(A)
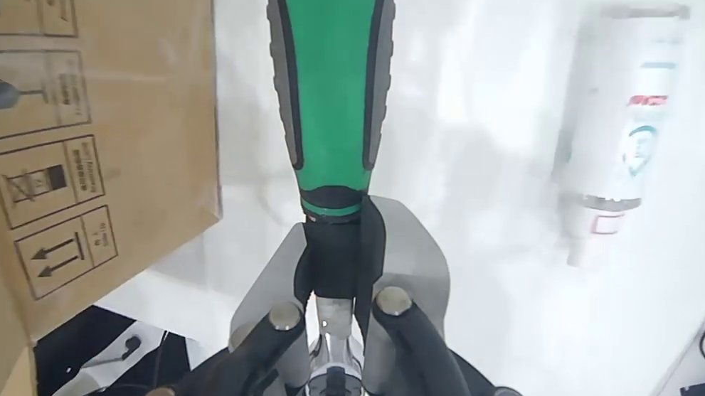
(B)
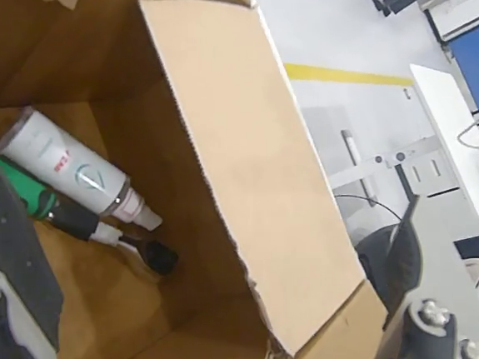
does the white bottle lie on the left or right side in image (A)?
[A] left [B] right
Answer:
B
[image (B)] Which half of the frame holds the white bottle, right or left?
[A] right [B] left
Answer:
B
